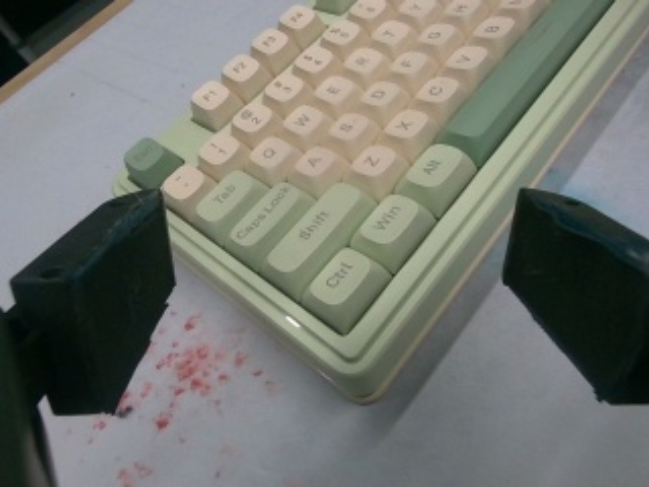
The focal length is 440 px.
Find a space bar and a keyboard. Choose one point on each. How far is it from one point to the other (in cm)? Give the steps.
Space bar: pixel (475, 130), depth ≈ 14.2 cm
Keyboard: pixel (347, 157), depth ≈ 15.6 cm
Difference in the image plane ≈ 4.1 cm
Depth difference = 15.6 - 14.2 = 1.4 cm
Straight-line distance = √(difference in the image plane² + depth difference²) = √(4.1² + 1.4²) = 4.3 cm
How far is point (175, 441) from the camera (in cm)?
14.5
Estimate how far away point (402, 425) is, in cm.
12.6
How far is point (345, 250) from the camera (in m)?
0.13
